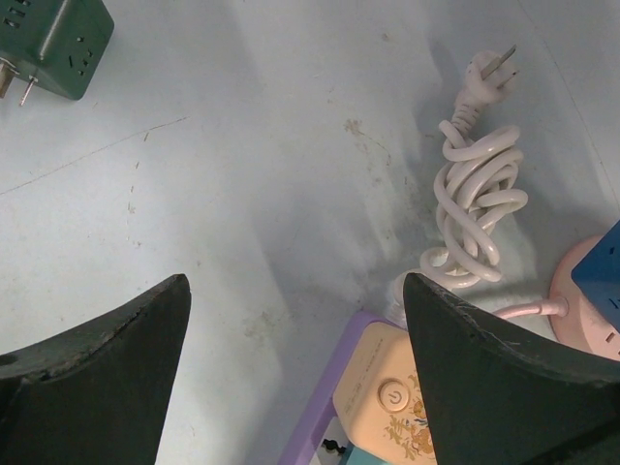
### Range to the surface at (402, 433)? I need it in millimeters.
Looks like 187 mm.

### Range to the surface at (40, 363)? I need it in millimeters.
Looks like 71 mm.

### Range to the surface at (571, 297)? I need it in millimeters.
Looks like 285 mm.

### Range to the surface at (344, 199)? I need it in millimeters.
Looks like 284 mm.

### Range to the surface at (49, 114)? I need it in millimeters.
Looks like 258 mm.

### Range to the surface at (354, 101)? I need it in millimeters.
Looks like 290 mm.

